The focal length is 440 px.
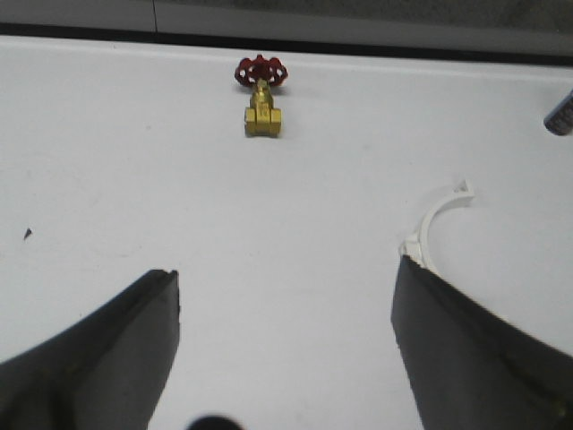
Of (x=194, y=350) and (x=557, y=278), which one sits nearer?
(x=194, y=350)

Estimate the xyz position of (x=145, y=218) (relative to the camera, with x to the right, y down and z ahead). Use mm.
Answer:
(-118, 19, 366)

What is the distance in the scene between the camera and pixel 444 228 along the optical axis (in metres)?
0.398

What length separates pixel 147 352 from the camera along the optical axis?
0.314 feet

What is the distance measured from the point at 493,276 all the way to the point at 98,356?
0.372 m

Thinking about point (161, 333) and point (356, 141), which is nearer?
point (161, 333)

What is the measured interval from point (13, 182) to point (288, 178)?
231 millimetres

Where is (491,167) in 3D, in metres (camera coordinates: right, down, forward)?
(0.204, -0.028, 0.443)

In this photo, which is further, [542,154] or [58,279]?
[542,154]

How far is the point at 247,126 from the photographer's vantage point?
415mm

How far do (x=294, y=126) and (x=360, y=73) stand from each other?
11.4 centimetres

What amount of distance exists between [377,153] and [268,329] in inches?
8.02

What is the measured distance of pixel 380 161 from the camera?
1.409ft

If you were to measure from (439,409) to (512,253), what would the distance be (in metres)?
0.344

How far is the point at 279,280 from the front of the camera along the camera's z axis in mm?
353

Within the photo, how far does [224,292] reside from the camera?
1.122ft

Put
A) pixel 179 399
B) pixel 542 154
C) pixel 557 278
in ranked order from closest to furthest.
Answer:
pixel 179 399 < pixel 557 278 < pixel 542 154

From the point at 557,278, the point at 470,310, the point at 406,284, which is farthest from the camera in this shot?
the point at 557,278

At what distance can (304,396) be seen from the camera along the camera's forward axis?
1.017 feet

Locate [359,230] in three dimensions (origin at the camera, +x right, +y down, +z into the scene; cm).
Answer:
(6.4, 3.1, 38.7)

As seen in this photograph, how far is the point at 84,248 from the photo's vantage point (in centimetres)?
34.5

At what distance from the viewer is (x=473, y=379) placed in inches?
3.19

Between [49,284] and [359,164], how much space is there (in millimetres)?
281
